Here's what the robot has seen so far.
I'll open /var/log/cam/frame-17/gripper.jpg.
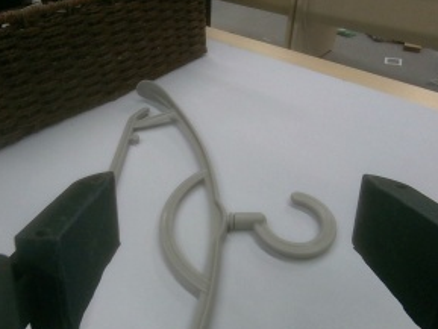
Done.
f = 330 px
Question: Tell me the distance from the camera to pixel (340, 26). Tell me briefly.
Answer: Maybe 1.592 metres.

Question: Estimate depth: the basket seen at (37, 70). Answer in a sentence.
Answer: That's 0.327 metres.

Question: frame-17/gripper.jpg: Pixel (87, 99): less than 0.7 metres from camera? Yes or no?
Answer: Yes

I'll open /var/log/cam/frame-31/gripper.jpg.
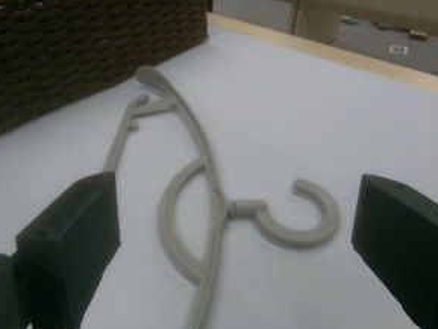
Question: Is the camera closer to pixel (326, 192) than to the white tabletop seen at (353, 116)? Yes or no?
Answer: Yes

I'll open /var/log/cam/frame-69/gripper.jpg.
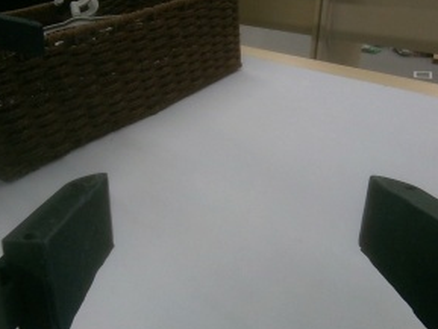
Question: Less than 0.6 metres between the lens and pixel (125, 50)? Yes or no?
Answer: Yes

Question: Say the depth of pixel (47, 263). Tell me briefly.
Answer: Approximately 0.063 metres.

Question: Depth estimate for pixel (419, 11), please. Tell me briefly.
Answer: Roughly 1.386 metres.

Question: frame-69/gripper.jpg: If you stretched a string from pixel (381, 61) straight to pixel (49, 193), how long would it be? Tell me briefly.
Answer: Just about 2.375 metres.

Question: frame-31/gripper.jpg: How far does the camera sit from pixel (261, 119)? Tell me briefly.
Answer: Estimated at 0.352 metres.

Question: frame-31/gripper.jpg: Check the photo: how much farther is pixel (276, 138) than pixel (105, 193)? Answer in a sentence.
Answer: The gap is 0.238 metres.

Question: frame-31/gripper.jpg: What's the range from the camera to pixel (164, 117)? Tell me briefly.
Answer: Somewhere near 0.352 metres.

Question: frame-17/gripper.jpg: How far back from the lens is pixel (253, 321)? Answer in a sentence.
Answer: The depth is 0.204 metres.

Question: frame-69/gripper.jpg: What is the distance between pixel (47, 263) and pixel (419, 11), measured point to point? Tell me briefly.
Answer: 1.704 metres or so.

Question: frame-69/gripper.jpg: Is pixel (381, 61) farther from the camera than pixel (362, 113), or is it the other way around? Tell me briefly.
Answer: Looks like pixel (381, 61).

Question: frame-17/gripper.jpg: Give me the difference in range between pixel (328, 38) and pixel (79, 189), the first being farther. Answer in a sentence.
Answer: Pixel (328, 38) sits 1.988 metres further back.

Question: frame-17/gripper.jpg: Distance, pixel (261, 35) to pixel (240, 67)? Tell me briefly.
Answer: 1.998 metres or so.

